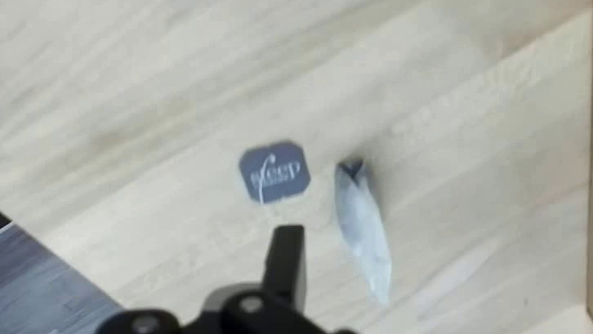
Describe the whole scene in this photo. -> A pale wood-grain surface fills most of the view, with a small dark blue tag reading "steep" and a slim, pale, pointed pouch lying beside it. Black gripper parts reach in from the bottom edge. A darker grey-blue area shows past the surface's edge in the lower left corner.
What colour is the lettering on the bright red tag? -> The tag is dark blue, not red; its lettering is white.
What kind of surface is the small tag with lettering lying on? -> A pale wooden surface
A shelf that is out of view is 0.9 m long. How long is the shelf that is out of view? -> 0.9 m
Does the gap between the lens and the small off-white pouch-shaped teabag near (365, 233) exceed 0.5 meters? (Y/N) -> N.
